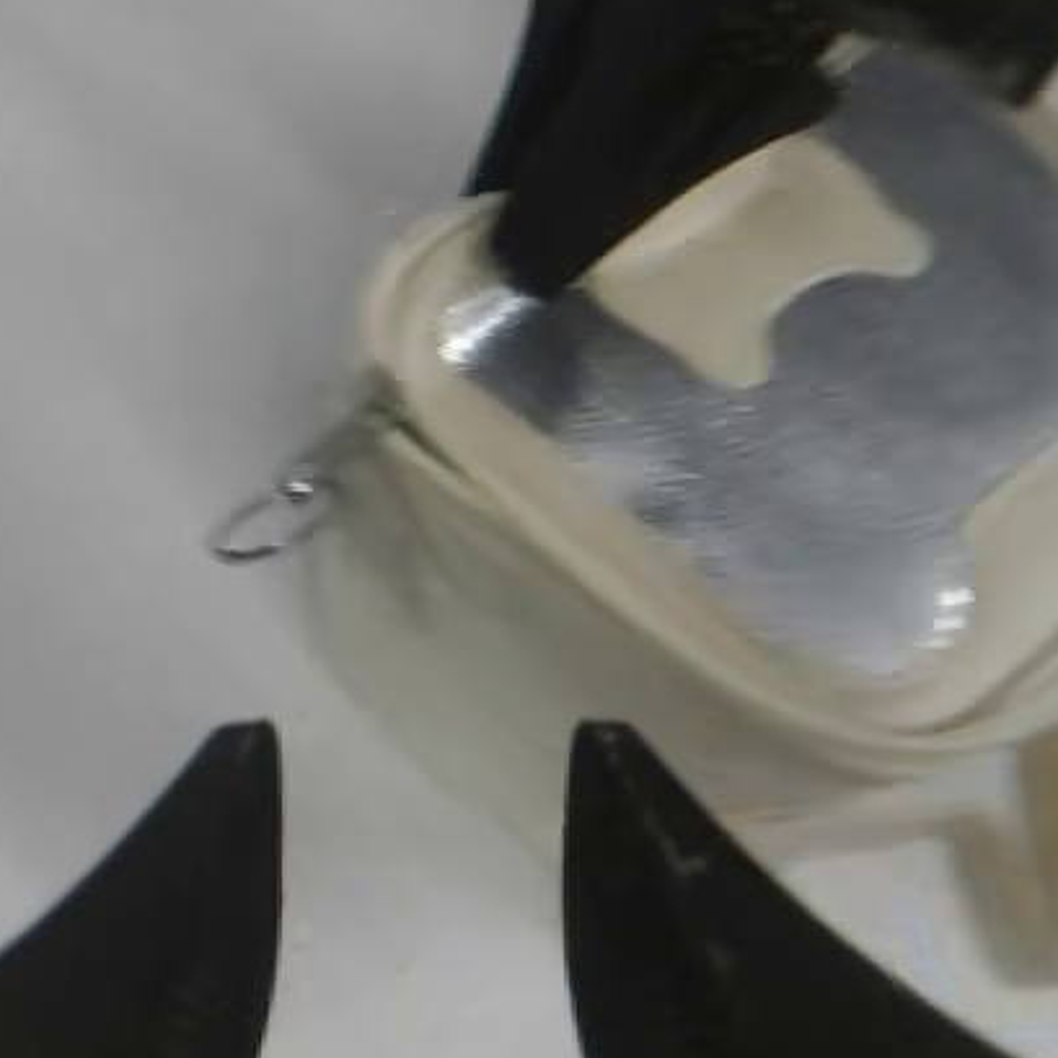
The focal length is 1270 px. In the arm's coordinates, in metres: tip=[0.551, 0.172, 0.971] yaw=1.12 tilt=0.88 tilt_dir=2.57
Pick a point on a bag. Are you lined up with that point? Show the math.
Bag: at (810, 430)
Spot straight below the gripper: (267, 1037)
Offset right in the image ~ 0.098 m
Offset up in the image ~ 0.108 m
Image right, in the arm's axes = (cos(yaw), sin(yaw)) = (cos(1.12), sin(1.12)) = (0.436, 0.900)
Image up, in the arm's axes = (-sin(yaw), cos(yaw)) = (-0.900, 0.436)
Move = offset right * image right + offset up * image up = 0.098 * (0.436, 0.900) + 0.108 * (-0.900, 0.436) = (-0.054, 0.135) m
New position = tip + move = (0.551, 0.172) + (-0.054, 0.135) = (0.497, 0.307) m
Distance to move = sqrt((-0.054)**2 + 0.135**2) = 0.145 m
Lined up (within 0.02 m)? 0.145 >= 0.02, so no
